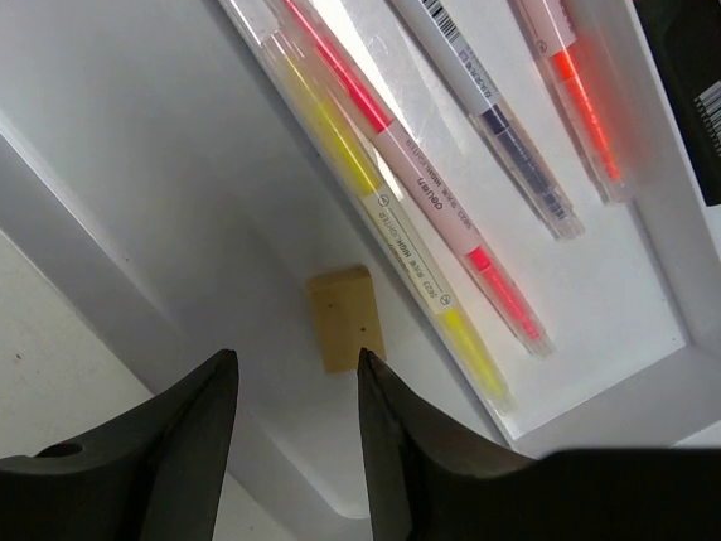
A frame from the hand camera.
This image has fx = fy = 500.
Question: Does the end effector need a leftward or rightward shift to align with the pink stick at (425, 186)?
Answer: right

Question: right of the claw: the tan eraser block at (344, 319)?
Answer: Yes

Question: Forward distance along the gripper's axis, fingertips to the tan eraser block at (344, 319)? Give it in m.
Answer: 0.019

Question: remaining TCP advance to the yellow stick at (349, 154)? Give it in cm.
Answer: 4.8

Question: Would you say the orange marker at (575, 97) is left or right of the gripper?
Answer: right

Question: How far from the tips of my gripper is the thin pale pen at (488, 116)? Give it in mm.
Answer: 95

